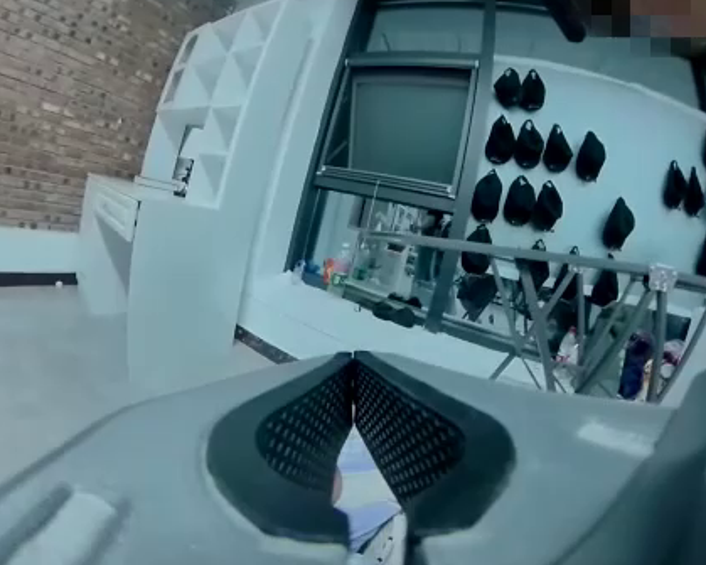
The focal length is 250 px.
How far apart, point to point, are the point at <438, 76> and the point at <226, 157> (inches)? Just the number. 52.3
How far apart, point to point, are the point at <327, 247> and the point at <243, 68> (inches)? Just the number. 48.8
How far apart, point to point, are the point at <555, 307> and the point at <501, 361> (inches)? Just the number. 17.7
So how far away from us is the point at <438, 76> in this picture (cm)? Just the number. 118.4
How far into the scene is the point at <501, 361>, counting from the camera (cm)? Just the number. 117.2
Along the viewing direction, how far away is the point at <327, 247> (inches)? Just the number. 70.1
